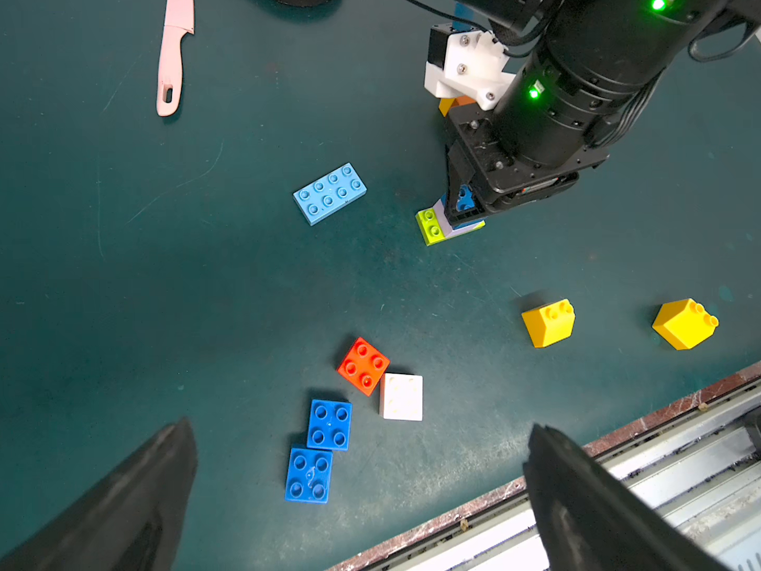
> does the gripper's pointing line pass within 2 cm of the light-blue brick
no
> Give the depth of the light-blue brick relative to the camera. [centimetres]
about 32.7 cm
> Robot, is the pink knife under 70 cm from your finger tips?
yes
